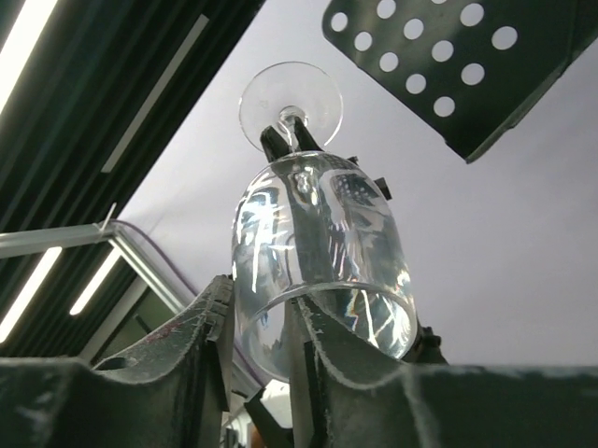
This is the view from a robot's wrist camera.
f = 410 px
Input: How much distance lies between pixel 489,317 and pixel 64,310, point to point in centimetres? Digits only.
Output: 346
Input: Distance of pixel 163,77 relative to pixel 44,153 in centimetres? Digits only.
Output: 81
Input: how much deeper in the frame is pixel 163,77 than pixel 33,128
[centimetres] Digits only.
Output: 49
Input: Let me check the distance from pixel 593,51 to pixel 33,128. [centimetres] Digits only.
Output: 215
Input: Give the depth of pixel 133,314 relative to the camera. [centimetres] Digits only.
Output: 368
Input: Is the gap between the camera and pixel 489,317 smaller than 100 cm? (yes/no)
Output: Yes.
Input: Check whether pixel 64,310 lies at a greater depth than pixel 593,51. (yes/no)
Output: Yes.
